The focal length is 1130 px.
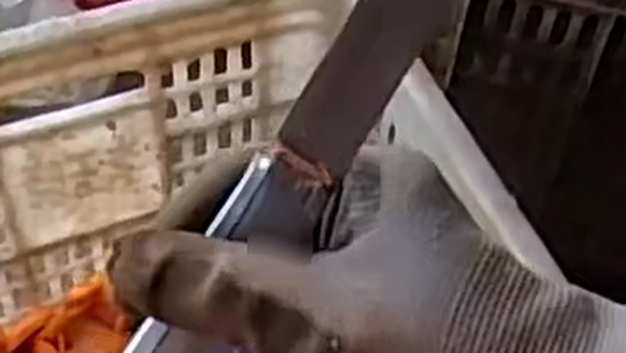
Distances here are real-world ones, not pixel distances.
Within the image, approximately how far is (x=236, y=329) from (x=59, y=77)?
36.8 centimetres

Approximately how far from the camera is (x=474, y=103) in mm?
722

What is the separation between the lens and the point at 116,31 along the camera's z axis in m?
0.62

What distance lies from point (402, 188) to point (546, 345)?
0.176 ft

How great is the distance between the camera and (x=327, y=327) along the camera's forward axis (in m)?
0.27

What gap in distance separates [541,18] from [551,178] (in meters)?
0.13

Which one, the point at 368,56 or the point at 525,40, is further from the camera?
the point at 525,40

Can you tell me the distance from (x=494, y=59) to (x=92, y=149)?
0.25m

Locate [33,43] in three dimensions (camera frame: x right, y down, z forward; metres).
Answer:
(-0.147, -0.070, 0.600)

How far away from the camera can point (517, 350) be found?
273mm

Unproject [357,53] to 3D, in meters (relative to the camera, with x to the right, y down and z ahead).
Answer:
(0.011, -0.032, 0.289)

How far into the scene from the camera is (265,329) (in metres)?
0.28

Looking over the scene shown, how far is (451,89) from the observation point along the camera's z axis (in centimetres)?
70.7

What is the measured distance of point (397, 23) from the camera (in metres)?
0.29

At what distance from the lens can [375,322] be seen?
27.1 cm

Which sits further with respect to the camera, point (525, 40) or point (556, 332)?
point (525, 40)

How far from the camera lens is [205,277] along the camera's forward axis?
10.95 inches

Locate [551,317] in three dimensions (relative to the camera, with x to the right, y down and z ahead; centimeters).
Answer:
(6.0, 3.5, 28.0)

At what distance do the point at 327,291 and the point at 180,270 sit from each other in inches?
1.45

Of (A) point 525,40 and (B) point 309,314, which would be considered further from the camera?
(A) point 525,40

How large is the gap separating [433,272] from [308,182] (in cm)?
4.1
